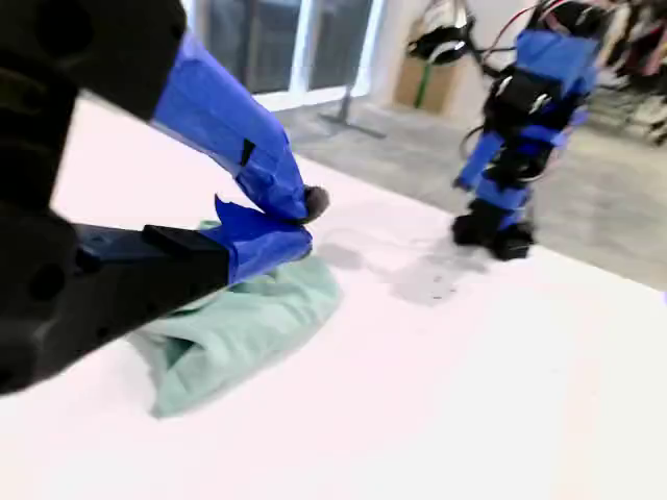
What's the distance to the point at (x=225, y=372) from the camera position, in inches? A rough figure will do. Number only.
10
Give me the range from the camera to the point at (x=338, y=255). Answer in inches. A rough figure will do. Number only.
13
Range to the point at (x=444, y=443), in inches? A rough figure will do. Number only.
9
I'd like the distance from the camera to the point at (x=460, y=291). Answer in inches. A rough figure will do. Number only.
12
